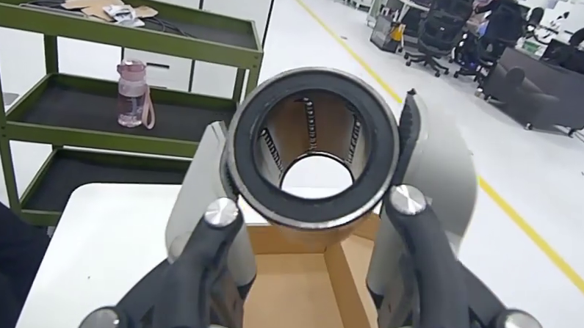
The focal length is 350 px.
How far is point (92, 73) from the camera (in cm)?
208.8
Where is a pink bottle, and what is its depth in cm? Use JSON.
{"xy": [134, 104], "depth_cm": 108.5}
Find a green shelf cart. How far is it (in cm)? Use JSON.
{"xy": [69, 112], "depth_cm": 106.8}
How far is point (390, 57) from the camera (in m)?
4.111
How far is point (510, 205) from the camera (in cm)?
199.0
